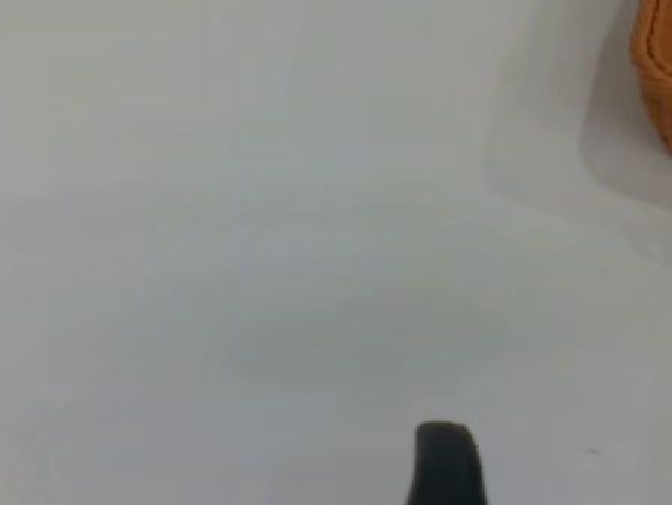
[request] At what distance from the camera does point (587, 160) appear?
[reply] 56.2 cm or so.
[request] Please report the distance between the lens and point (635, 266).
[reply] Roughly 52.6 cm.
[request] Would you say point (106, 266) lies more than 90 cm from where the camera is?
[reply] No.
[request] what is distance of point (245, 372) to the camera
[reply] That's 50.5 cm.
